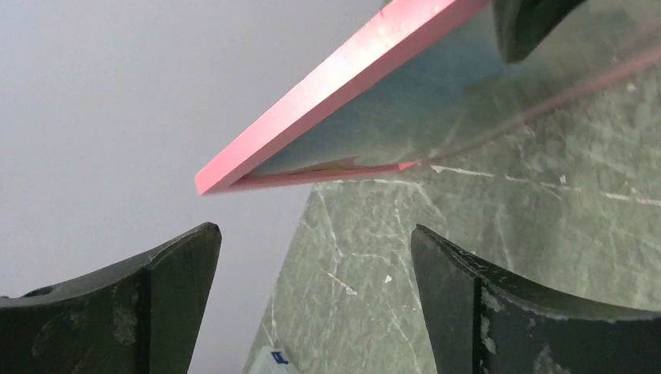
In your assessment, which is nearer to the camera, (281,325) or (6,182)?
(6,182)

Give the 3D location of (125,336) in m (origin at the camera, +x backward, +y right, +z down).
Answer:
(-0.079, -0.048, 0.035)

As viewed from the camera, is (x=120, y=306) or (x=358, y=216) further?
(x=358, y=216)

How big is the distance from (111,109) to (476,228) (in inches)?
21.33

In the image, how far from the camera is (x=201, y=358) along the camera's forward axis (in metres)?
0.667

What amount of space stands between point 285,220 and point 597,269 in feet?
1.704

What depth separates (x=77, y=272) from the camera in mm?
520

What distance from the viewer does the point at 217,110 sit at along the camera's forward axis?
23.44 inches

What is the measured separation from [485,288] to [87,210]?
1.940 ft

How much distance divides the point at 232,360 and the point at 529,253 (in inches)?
23.85

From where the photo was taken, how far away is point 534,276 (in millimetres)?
369

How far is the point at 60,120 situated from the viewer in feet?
1.557

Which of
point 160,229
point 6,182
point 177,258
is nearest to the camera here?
point 177,258

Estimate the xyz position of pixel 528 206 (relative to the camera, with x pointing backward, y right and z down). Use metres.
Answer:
(-0.396, 0.228, 0.023)

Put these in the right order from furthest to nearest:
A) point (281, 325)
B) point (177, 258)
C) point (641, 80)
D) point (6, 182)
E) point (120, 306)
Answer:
point (281, 325)
point (6, 182)
point (641, 80)
point (177, 258)
point (120, 306)

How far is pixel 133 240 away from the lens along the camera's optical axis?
0.557 m

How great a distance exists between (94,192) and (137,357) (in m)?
0.530

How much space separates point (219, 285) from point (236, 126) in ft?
0.970

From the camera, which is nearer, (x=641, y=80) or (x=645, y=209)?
(x=645, y=209)

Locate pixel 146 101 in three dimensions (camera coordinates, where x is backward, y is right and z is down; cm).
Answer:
(-53.1, -28.6, -13.2)

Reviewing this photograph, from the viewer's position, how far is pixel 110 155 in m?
0.517

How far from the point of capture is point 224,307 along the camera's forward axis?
674 millimetres

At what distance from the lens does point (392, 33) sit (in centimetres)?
15.9
